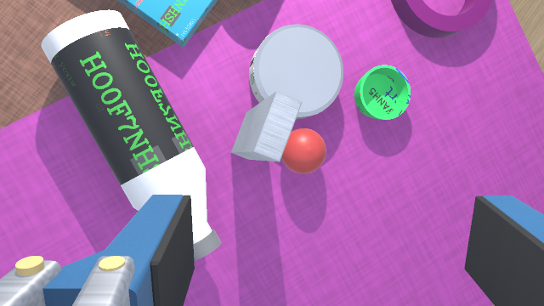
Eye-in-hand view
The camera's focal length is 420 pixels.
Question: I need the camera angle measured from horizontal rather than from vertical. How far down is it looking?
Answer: About 78°.

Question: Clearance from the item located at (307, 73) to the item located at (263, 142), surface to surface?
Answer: About 8 mm.

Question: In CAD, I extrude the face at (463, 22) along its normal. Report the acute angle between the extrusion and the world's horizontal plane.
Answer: About 90°.

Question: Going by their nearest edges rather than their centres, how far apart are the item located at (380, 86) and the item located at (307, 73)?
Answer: About 21 mm.

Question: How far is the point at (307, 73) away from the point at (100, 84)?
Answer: About 175 mm.

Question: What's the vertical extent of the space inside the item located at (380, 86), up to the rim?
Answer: About 18 mm.

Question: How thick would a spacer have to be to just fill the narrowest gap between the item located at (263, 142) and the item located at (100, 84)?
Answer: About 29 mm.

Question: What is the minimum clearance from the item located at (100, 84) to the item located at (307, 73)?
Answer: About 74 mm.

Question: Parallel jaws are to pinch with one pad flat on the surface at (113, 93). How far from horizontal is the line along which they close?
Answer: About 89°.

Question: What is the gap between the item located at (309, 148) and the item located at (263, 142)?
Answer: About 21 mm.

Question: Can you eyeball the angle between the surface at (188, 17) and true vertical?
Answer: About 90°.

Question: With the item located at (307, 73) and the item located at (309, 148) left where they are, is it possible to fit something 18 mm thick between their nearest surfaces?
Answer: No.

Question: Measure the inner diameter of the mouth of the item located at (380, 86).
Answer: About 48 mm.

